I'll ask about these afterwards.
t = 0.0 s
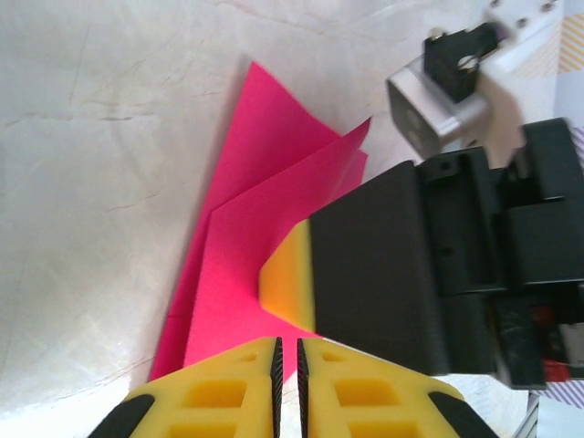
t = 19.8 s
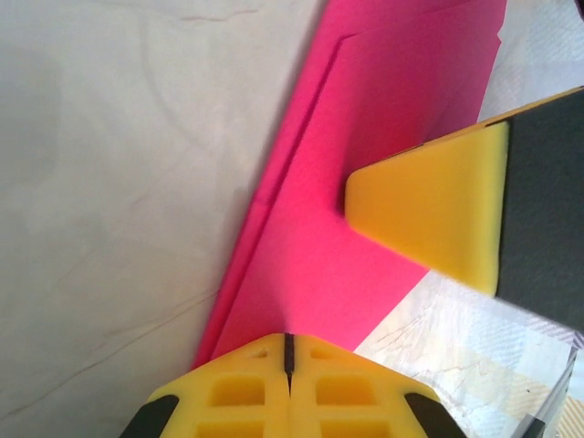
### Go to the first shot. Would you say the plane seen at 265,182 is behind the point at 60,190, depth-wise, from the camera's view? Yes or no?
yes

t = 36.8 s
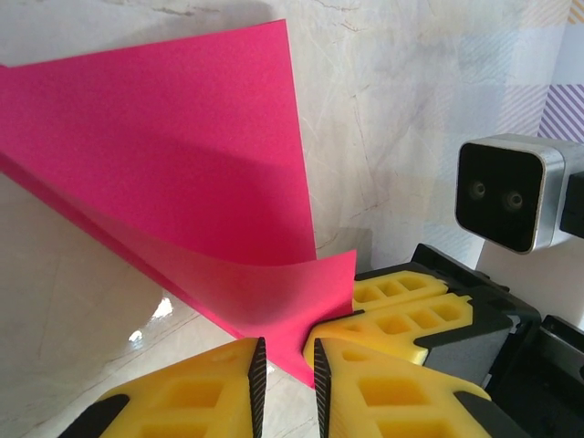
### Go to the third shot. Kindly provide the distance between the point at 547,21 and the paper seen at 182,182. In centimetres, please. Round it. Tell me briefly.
About 49 centimetres.

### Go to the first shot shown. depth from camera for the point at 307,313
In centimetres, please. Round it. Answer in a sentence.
The point at 307,313 sits about 11 centimetres away.

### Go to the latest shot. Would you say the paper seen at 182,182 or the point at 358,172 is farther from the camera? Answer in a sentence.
That's the point at 358,172.

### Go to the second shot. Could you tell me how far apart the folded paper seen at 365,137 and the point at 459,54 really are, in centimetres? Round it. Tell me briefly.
Looks like 6 centimetres.

